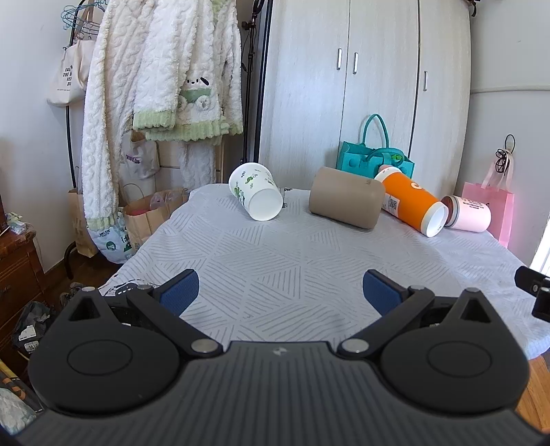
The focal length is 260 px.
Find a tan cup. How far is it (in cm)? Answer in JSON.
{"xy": [350, 199], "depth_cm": 36.2}
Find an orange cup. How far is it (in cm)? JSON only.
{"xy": [411, 203], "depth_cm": 38.7}
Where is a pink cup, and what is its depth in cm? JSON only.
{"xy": [466, 214], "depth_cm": 38.9}
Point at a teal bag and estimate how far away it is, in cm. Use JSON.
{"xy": [361, 160], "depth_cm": 89.4}
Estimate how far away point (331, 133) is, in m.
1.057
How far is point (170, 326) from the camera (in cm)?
6.7
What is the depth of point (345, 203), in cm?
36.6
